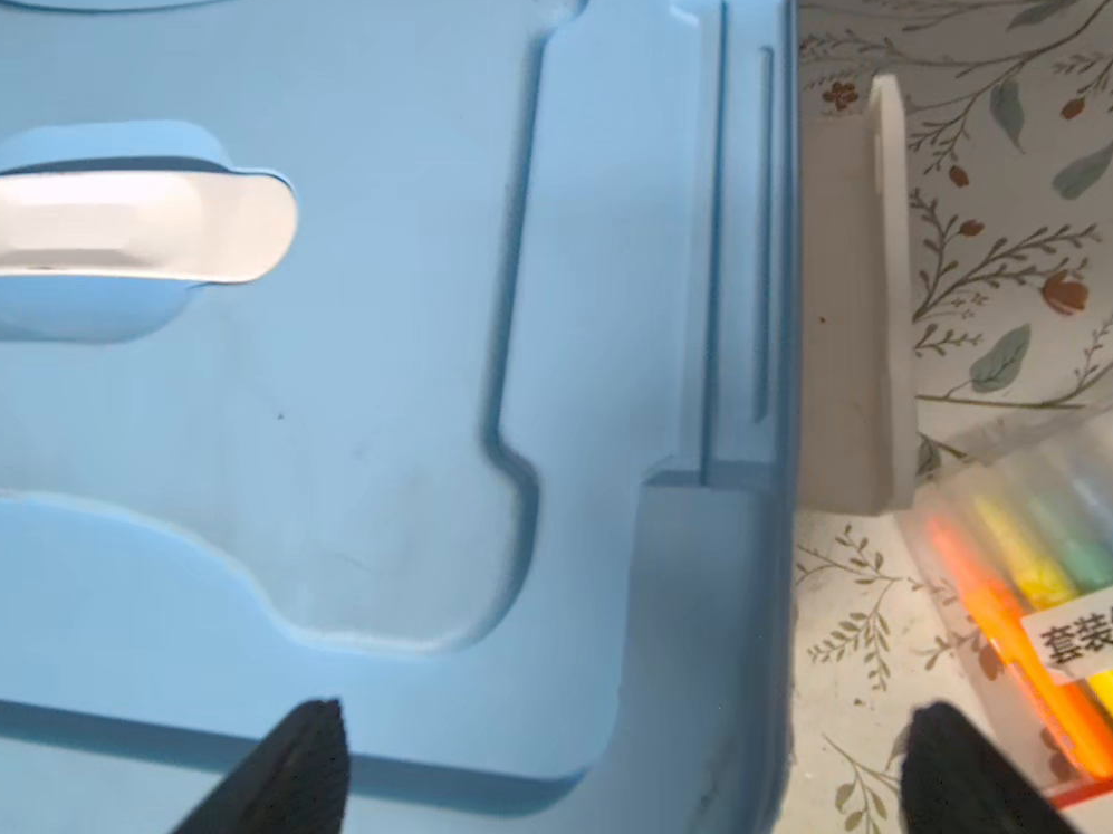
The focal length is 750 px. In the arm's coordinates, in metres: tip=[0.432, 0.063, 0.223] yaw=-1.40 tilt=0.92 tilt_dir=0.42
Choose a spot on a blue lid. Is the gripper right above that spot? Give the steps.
Blue lid: at (172, 475)
Going straight down, the gripper lands at: (665, 730)
Gap right in the picture ≈ -0.099 m
Gap up in the picture ≈ 0.041 m
Picture right, in the arm's axes = (cos(yaw), sin(yaw)) = (cos(-1.40), sin(-1.40)) = (0.170, -0.985)
Picture up, in the arm's axes = (-sin(yaw), cos(yaw)) = (0.985, 0.170)
Move = gap right · picture right + gap up · picture up = -0.099 · (0.170, -0.985) + 0.041 · (0.985, 0.170) = (0.024, 0.104) m
Goal = tip + move = (0.432, 0.063) + (0.024, 0.104) = (0.456, 0.167) m
Distance to move = √(0.024² + 0.104²) = 0.107 m
Lined up (within 0.02 m)? 0.107 ≥ 0.02, so no
